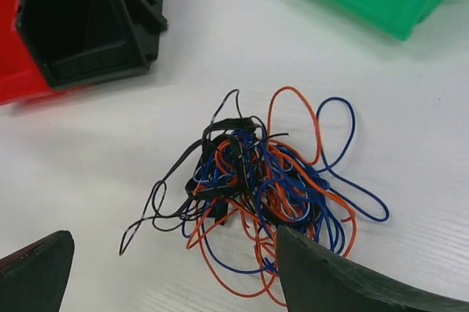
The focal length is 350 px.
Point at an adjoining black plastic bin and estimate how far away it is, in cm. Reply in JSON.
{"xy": [89, 28], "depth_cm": 38.4}
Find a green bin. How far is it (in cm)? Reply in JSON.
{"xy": [394, 2], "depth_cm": 19.6}
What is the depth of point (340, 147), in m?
0.23
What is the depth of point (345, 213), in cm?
22.3
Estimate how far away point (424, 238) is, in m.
0.20
